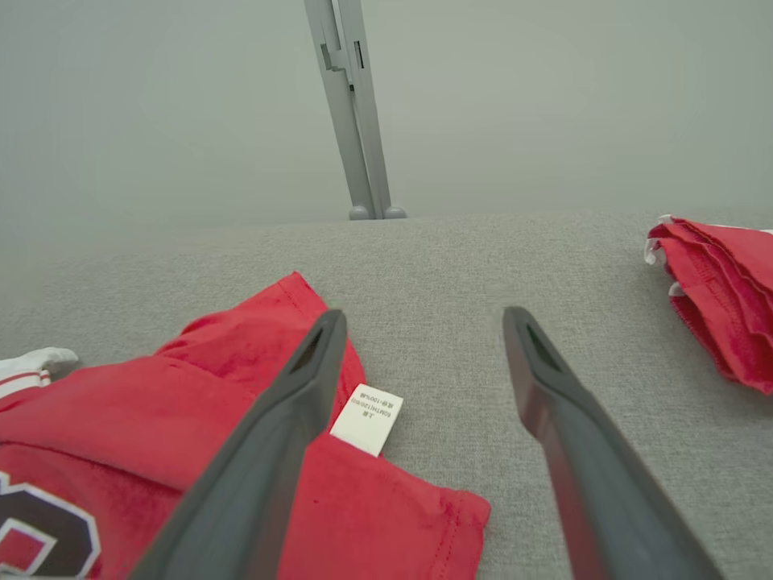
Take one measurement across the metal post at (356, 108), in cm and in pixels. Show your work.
Real size ≈ 7.7 cm
Endpoints: (330, 114), (375, 104)
Apparent size = √((375 - 330)² + (114 - 104)²) = 46 px
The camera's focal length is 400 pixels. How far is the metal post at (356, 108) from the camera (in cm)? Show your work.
Distance from the camera = focal length × real size / apparent size = 400 × 7.7 / 46 = 67.0 cm
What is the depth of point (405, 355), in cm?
25.4
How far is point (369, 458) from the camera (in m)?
0.189
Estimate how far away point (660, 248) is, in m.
0.265
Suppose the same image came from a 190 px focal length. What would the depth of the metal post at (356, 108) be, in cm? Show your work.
Distance from the camera = focal length × real size / apparent size = 190 × 7.7 / 46 = 31.8 cm
